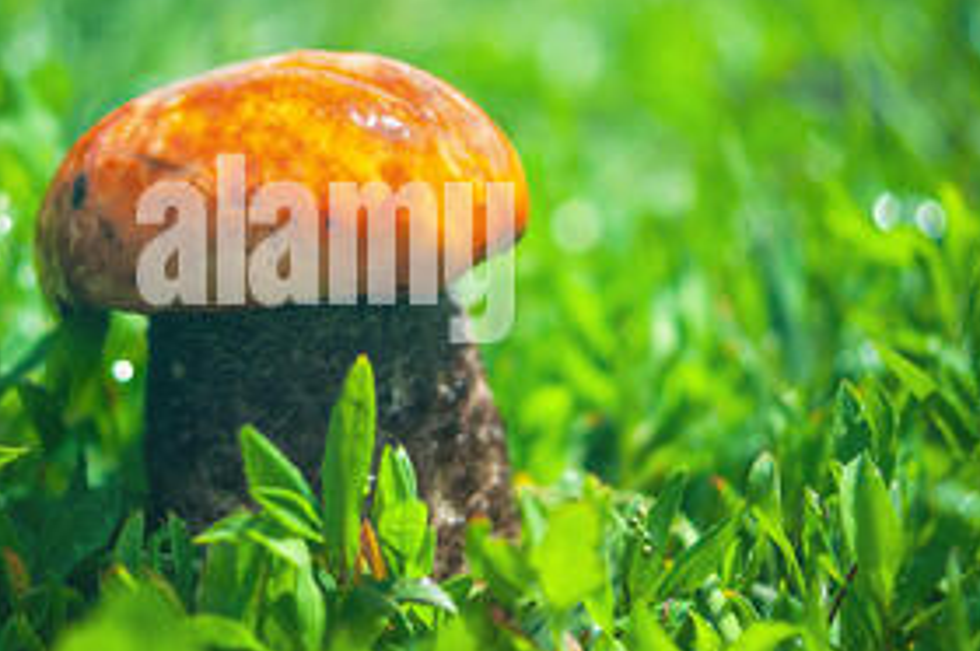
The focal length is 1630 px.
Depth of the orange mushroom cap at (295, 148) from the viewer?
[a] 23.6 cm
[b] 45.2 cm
[a] 23.6 cm
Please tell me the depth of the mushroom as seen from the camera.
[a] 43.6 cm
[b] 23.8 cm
[b] 23.8 cm
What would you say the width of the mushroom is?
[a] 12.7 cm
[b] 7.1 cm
[b] 7.1 cm
